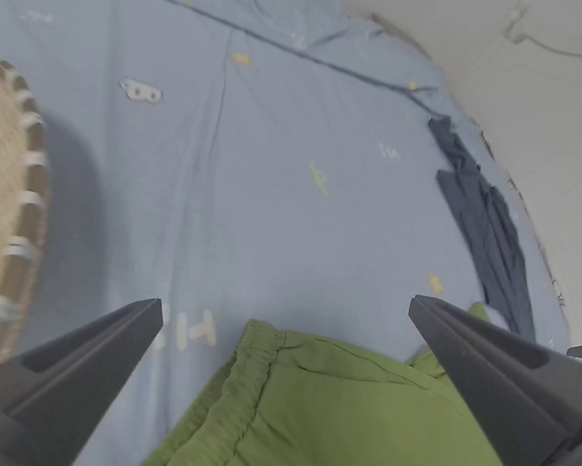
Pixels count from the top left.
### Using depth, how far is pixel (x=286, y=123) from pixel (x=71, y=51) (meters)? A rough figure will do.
Approximately 0.30 meters.

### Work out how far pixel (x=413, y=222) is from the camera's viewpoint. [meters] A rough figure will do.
That's 0.40 meters.

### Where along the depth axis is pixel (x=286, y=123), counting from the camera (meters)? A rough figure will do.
It's about 0.35 meters away.

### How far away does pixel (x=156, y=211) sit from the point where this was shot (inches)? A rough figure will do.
Roughly 8 inches.

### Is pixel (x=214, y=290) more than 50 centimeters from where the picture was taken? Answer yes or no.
No

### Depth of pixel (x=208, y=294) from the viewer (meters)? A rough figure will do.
Close to 0.21 meters.

